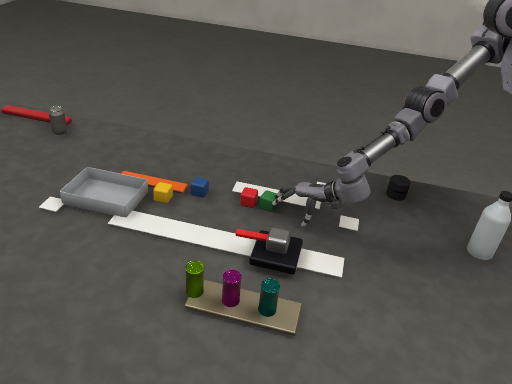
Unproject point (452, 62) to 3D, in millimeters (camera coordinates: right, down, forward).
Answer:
(2421, -1596, 5646)

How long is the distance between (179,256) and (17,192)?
60.4 centimetres

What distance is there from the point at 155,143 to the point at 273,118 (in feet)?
7.56

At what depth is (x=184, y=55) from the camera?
510.1cm

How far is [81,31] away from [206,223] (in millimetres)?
4964

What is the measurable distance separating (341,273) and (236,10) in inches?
214.98

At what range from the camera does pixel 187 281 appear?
1.12 metres

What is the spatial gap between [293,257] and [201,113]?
9.468 ft

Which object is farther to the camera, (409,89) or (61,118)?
(409,89)

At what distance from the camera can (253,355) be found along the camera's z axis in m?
1.04

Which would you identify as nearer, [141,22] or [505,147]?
[505,147]

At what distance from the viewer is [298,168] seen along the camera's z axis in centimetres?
171.7

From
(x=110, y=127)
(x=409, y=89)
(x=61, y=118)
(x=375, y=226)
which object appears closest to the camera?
(x=375, y=226)

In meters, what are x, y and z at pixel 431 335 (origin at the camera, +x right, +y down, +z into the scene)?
(0.432, 0.353, 1.127)

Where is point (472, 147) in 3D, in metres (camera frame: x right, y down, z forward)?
(1.807, -0.371, 3.823)

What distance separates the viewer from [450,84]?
51.80 inches

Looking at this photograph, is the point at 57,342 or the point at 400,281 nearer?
the point at 57,342

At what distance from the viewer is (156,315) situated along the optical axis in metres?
1.11

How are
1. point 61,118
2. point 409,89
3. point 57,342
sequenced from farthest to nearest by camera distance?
point 409,89, point 61,118, point 57,342

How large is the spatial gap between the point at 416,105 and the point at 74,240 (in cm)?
105.3

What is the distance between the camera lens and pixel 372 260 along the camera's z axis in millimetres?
1333

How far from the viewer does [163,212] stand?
143.9 cm

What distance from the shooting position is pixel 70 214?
139.6 centimetres
